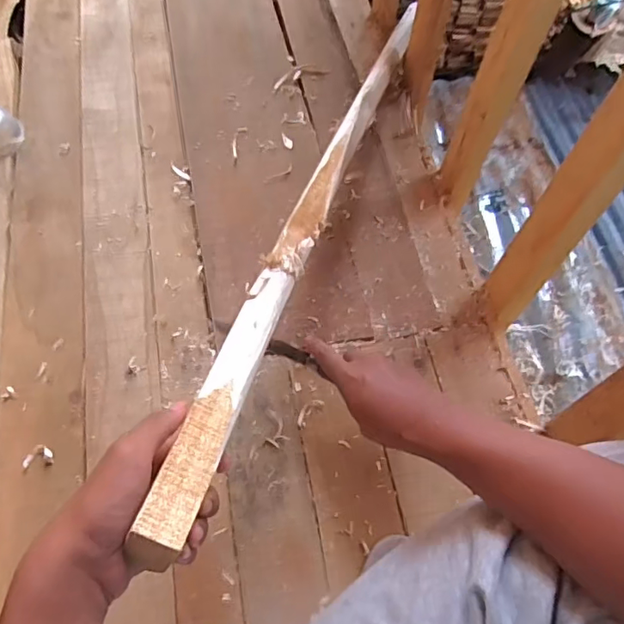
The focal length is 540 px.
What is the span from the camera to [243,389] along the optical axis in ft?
1.273

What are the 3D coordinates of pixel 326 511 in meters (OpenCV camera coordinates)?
(0.015, 0.213, 0.559)

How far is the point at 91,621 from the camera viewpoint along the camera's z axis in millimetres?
286

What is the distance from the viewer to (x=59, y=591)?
0.903 feet

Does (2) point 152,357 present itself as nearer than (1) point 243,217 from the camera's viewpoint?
Yes

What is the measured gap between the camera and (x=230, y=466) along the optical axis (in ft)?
1.872

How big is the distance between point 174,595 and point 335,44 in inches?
34.16

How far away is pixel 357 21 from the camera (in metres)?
1.001

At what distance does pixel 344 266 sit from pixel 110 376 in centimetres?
32.6

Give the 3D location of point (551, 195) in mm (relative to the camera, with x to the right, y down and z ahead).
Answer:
(242, -116, 584)

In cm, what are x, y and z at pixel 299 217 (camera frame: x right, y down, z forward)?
(-1.3, -8.9, 53.8)

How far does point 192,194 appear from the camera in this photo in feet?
2.514

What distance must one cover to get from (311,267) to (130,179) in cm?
29.5

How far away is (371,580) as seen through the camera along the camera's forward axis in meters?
0.454

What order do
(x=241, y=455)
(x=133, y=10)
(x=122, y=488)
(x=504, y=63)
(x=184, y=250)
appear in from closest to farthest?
(x=122, y=488) < (x=241, y=455) < (x=504, y=63) < (x=184, y=250) < (x=133, y=10)

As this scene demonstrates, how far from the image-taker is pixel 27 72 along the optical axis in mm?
879

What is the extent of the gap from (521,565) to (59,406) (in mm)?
489

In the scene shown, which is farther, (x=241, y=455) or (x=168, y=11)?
(x=168, y=11)

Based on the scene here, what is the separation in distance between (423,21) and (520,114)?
744mm

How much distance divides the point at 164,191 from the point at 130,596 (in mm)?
527

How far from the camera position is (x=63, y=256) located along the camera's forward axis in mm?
697

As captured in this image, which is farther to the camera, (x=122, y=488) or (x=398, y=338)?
(x=398, y=338)

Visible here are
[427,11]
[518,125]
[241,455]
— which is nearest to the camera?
[241,455]
